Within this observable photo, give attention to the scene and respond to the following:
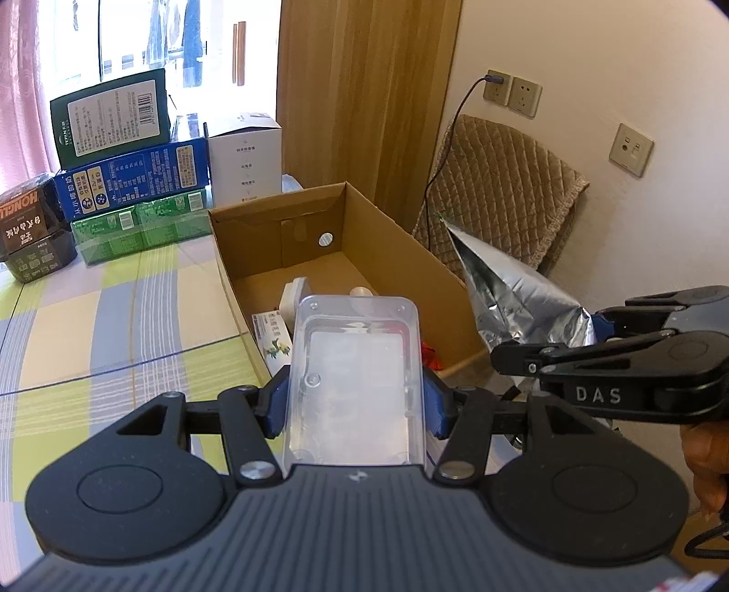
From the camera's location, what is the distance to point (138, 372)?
0.36 metres

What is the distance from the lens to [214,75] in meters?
1.40

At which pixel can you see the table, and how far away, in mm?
(114, 309), 425 mm

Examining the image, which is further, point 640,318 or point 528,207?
point 528,207

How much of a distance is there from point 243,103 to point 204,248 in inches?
23.32

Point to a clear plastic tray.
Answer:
(356, 364)

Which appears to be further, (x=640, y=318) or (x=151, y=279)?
(x=151, y=279)

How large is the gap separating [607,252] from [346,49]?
0.74 m

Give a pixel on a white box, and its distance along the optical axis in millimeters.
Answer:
(246, 160), 541 millimeters

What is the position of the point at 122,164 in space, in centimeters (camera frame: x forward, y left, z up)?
(41.9, 37.5, 20.1)

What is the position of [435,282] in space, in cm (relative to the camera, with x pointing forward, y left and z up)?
(37.6, -8.7, 0.9)

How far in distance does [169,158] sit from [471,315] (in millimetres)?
498

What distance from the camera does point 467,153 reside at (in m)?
0.79

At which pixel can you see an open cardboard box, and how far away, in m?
(401, 254), 0.421 m

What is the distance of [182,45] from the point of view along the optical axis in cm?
135.4

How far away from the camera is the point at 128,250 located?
1.668 ft

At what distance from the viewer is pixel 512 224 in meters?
0.72

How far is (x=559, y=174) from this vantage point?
58.6 centimetres

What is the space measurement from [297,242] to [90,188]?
37.3 centimetres

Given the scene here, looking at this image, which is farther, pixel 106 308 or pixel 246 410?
pixel 106 308

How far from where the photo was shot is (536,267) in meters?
0.68
